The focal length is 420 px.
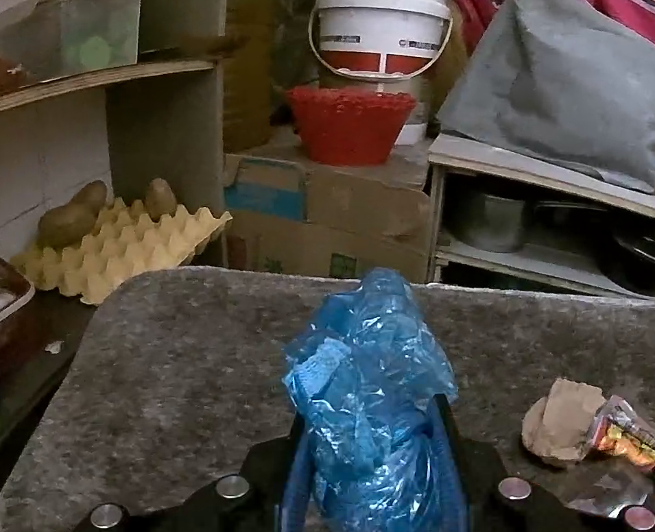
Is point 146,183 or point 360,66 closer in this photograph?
point 146,183

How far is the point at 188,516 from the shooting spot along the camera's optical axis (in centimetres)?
6.4

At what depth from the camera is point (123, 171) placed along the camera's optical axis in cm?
73.4

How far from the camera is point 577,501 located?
6.87 inches

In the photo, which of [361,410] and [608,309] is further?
[608,309]

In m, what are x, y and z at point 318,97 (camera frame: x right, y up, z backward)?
(-0.019, 0.273, -0.647)

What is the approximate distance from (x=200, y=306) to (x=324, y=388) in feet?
0.823

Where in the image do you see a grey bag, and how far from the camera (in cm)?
(564, 95), 65.0 cm

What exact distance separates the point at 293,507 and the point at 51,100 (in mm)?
748

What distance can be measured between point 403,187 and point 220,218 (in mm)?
303

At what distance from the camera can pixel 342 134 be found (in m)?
0.670

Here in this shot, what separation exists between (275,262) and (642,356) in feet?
1.912

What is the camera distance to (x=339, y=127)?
0.663 meters

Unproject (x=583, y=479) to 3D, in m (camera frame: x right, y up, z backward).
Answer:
(0.146, -0.121, -0.188)

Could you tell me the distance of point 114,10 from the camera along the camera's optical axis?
0.420 metres

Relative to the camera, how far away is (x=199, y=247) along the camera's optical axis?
0.626m

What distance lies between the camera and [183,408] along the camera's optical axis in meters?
0.248

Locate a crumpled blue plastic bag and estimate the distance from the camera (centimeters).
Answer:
[372,417], 10.2 centimeters

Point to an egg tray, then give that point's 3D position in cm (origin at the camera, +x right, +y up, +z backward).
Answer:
(125, 253), at (-29.4, 2.4, -56.9)

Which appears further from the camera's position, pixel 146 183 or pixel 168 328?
pixel 146 183

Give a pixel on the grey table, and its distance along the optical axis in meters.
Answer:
(167,363), 0.284 meters
